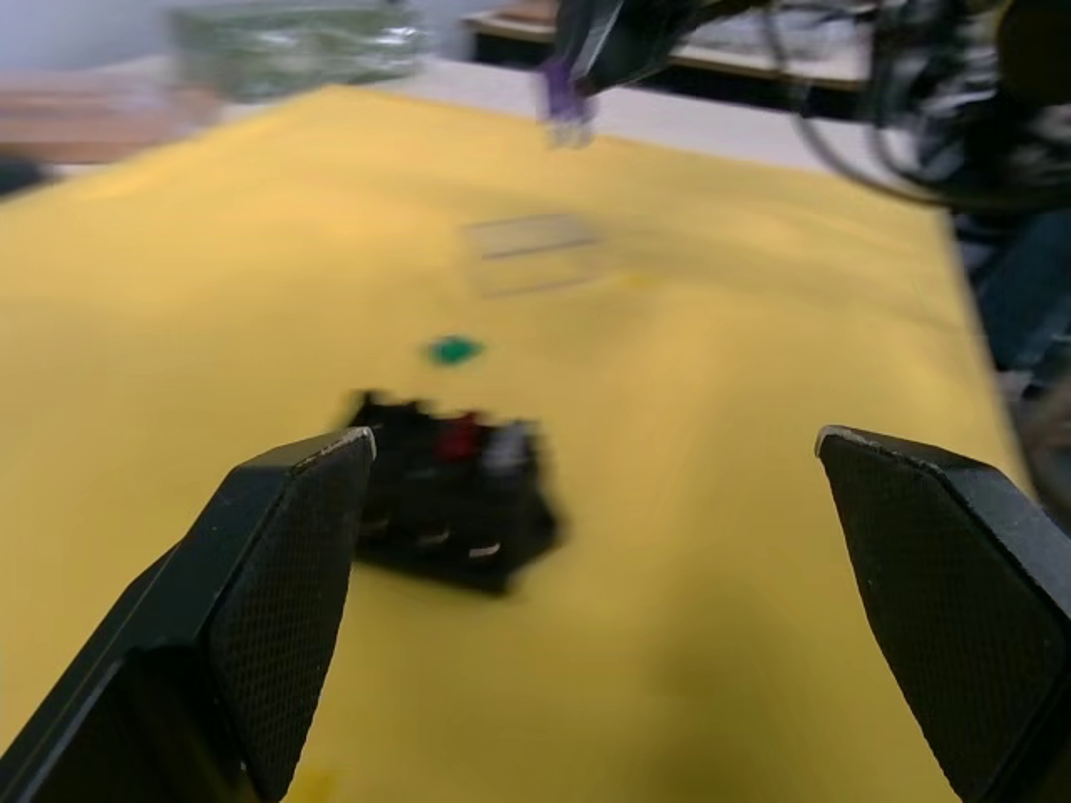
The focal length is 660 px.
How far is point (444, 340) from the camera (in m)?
0.301
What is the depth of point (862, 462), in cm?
9.0
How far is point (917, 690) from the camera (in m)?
0.075
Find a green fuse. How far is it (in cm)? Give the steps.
Pixel: (452, 350)
Opposite edges: (429, 350), (481, 350)
Apparent span = 481 − 429 = 52 px
Physical span ≈ 2.3 cm
Distance from the camera = focal length × physical span / apparent span = 660 × 2.3 / 52 = 29.2 cm
